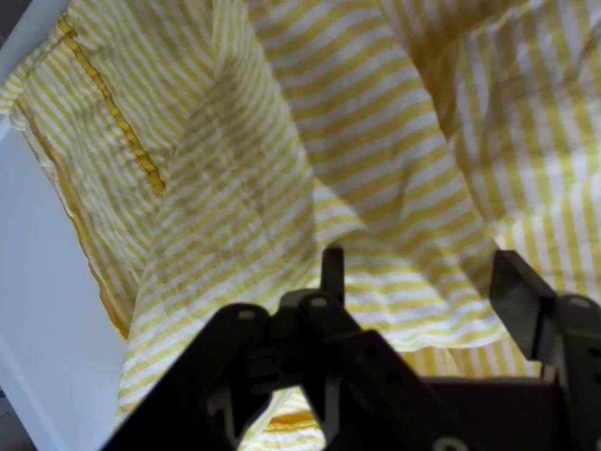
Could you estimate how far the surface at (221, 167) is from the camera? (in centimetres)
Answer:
about 20.0 cm
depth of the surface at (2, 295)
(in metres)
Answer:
about 0.399 m
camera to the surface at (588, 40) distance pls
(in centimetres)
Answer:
about 14.3 cm
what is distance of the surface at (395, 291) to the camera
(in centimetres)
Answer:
about 15.6 cm
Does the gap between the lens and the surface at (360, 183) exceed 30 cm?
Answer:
no
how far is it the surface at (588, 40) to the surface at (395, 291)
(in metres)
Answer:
about 0.104 m
